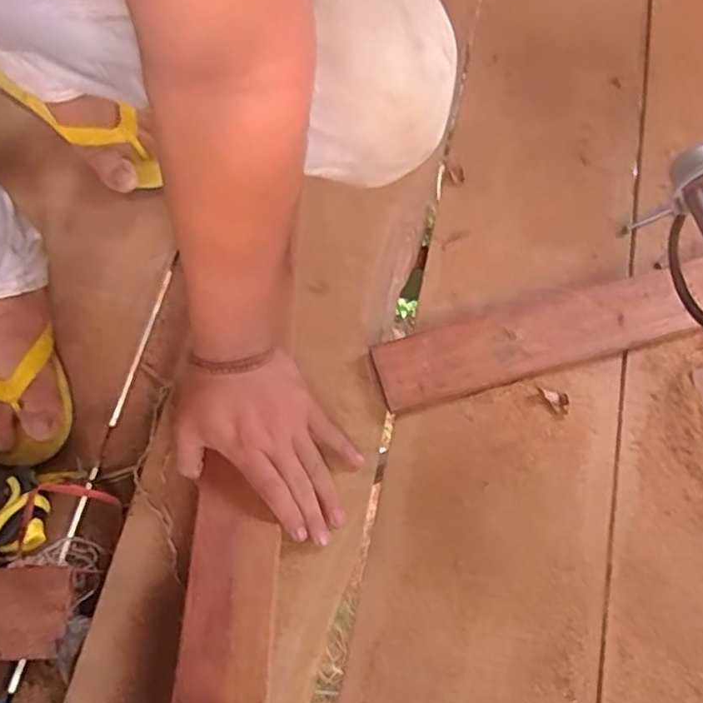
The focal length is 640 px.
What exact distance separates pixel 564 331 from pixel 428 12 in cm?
28.3

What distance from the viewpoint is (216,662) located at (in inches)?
16.76

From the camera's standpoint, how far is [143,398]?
595mm

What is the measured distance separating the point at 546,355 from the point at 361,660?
30.1 cm

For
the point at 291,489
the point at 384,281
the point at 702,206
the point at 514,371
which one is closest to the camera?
the point at 702,206

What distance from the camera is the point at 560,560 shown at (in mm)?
486

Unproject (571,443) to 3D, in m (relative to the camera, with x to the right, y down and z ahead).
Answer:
(0.189, 0.081, 0.535)

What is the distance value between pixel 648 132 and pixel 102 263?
56.8 cm

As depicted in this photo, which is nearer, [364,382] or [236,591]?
[236,591]

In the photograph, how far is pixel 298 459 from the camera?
0.504 metres

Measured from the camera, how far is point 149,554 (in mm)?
503

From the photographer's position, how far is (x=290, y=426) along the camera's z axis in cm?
50.5

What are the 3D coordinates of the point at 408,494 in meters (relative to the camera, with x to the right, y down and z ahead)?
(0.048, 0.121, 0.519)

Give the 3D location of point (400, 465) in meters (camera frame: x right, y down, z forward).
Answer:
(0.042, 0.099, 0.531)

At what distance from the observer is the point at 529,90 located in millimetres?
718

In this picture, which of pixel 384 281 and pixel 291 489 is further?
pixel 384 281

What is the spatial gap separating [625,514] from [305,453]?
0.870ft

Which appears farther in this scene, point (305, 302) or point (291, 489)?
point (305, 302)

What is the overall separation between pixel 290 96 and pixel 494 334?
0.308 m

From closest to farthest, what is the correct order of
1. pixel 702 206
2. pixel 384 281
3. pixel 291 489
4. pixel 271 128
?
pixel 271 128 < pixel 702 206 < pixel 291 489 < pixel 384 281

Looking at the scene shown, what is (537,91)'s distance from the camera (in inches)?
28.33

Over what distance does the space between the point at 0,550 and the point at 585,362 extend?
500mm

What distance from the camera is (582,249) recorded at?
0.631 meters
